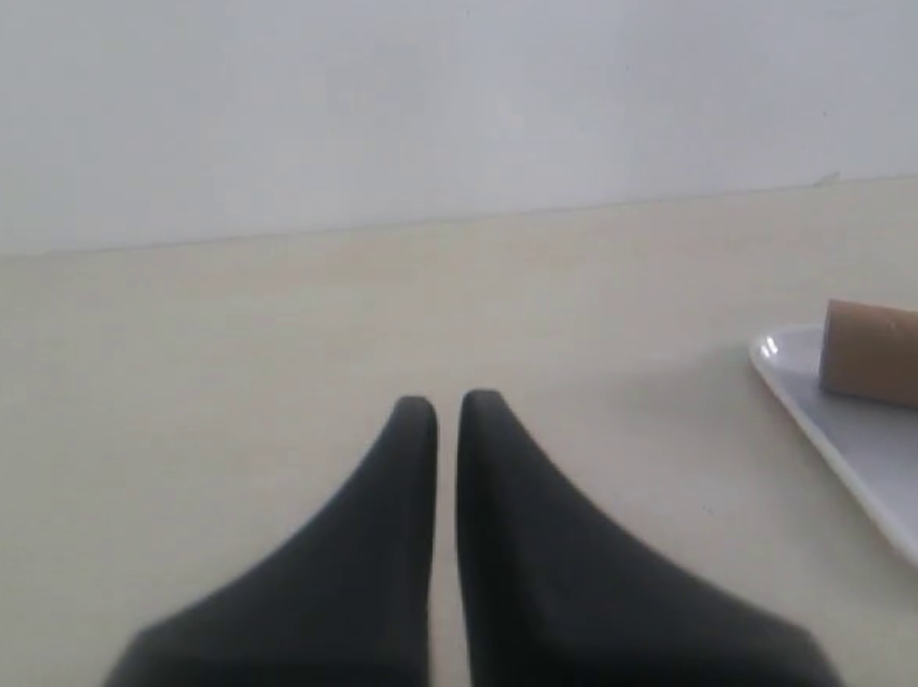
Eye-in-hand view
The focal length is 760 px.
**Question:** Report the depth value at the tray at pixel (x=872, y=453).
[A] 25.0 cm
[B] 95.7 cm
[C] 61.1 cm
[D] 39.1 cm
**Answer:** D

**Question:** Tell me whether the tray at pixel (x=872, y=453) is left or right of the end effector.
[A] left
[B] right
**Answer:** B

